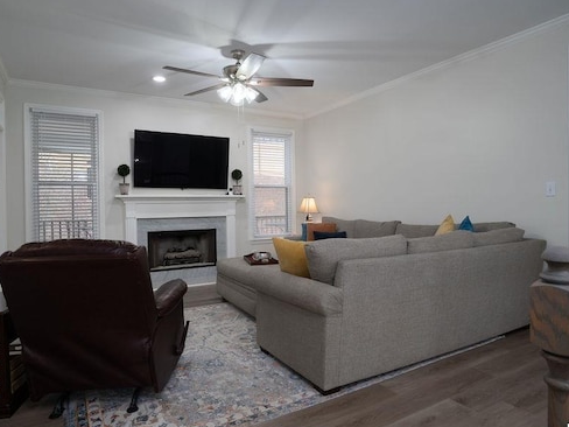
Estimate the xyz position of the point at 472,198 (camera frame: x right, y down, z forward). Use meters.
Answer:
(2.09, -0.16, 4.00)

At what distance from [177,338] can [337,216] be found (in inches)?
153

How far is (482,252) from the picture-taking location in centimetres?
284

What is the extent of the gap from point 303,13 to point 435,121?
7.22ft

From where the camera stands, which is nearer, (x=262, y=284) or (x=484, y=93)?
(x=262, y=284)

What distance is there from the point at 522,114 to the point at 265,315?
313cm

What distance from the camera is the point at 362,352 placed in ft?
7.61

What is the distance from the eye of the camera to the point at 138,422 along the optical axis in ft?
6.59

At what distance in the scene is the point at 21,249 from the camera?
1829mm

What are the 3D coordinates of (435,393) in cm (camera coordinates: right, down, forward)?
(93, 111, 223)

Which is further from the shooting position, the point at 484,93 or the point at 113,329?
the point at 484,93

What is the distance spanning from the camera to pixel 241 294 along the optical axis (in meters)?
3.75

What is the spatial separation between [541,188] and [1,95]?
595 cm

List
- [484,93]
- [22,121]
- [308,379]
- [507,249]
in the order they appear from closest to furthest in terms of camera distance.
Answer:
[308,379] → [507,249] → [484,93] → [22,121]

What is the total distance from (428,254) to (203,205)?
3.89 meters

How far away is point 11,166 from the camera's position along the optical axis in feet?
14.8

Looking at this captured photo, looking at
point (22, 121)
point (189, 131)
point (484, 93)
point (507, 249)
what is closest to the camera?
point (507, 249)

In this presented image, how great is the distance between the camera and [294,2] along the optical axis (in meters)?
2.90

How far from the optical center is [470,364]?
2.62 meters

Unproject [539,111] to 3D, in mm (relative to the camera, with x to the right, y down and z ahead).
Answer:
(2407, -965, 3399)

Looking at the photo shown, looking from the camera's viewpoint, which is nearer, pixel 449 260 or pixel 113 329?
pixel 113 329

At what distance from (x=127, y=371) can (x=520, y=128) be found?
3956 millimetres

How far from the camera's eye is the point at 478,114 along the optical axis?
3.92 meters
